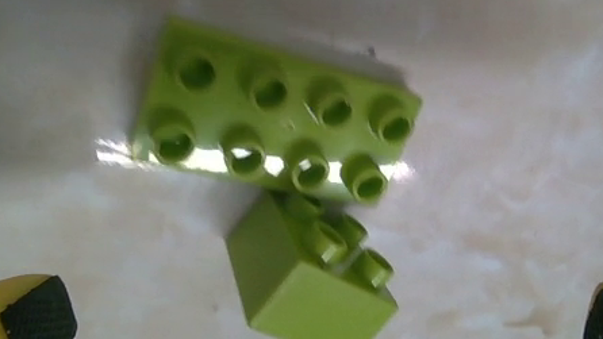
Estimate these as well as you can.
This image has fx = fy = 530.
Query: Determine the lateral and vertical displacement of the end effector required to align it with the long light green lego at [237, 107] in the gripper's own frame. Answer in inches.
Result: Go 0.8 in to the left and 0.9 in up.
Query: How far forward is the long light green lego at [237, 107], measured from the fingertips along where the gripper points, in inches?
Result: I'd say 1.4 in.
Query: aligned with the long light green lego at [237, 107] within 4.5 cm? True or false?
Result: True
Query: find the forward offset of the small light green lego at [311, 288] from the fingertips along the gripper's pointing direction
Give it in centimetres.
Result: Roughly 1.7 cm.
